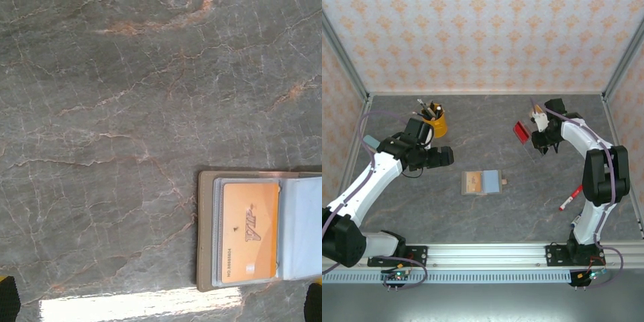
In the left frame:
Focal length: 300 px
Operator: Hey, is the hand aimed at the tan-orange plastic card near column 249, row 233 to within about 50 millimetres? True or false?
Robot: False.
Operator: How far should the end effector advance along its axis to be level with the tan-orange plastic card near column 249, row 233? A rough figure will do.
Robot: 14 centimetres.
